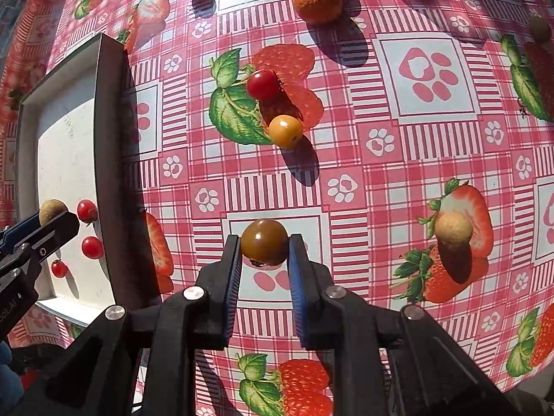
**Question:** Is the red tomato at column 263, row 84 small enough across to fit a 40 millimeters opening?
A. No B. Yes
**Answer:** B

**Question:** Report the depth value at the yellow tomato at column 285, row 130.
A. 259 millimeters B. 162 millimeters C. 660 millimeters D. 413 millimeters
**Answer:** B

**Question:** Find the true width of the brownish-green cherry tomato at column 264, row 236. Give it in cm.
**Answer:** 2.1 centimeters

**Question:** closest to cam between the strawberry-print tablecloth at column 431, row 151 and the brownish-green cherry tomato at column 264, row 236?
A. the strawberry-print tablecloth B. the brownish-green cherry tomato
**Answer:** B

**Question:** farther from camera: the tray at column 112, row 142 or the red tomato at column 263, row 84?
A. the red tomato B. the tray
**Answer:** B

